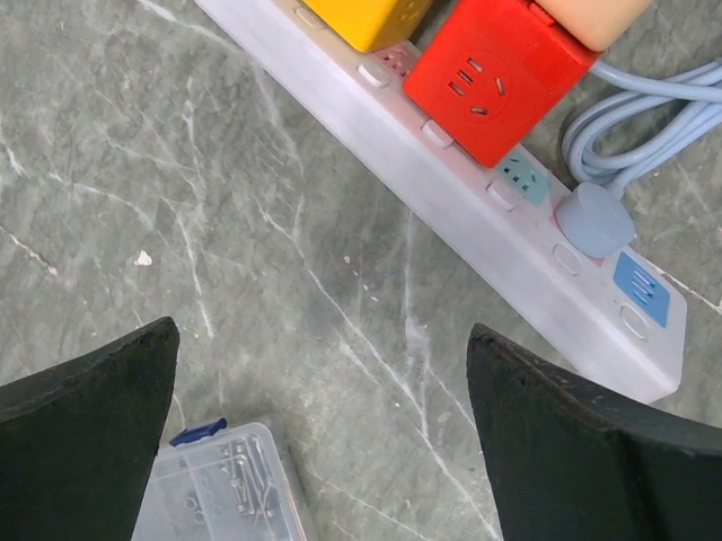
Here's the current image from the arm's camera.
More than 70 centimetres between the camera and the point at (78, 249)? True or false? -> false
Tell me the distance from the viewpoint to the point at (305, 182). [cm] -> 30.6 centimetres, roughly.
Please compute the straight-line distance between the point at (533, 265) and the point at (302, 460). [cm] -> Looks like 19.2 centimetres.
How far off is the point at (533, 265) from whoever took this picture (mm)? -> About 220 millimetres.
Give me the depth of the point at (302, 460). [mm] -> 311 millimetres, roughly.
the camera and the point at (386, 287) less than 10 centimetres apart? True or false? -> false
